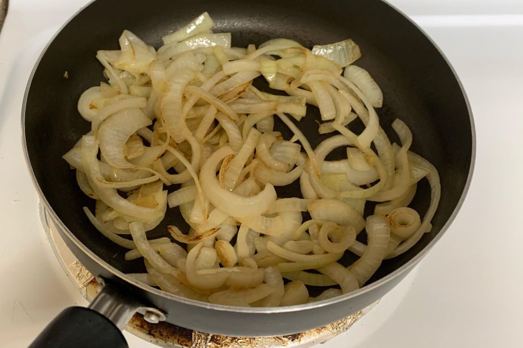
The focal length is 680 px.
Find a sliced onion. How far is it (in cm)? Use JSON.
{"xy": [372, 249], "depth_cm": 39.9}
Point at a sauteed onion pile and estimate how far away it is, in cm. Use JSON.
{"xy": [245, 166], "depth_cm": 43.6}
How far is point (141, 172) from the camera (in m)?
0.43
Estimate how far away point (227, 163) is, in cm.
42.0
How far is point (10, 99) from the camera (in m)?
0.45
